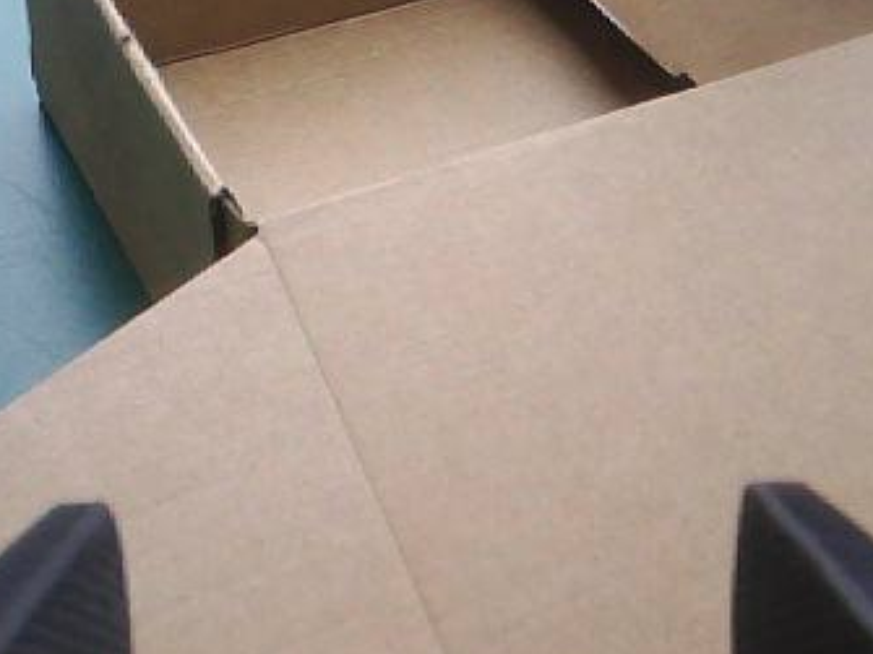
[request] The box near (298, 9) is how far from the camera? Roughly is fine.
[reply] 53 centimeters
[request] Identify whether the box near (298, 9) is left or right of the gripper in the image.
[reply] Left
